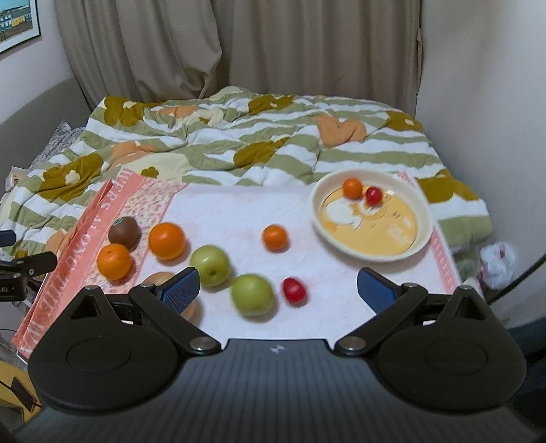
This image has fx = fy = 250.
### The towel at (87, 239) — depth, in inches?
15.3

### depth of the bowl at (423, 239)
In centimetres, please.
32.5

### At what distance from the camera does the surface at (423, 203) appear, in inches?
14.7

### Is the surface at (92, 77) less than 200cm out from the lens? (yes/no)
Yes.

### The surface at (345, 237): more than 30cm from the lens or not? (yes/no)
Yes.

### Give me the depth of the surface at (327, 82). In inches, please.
52.5

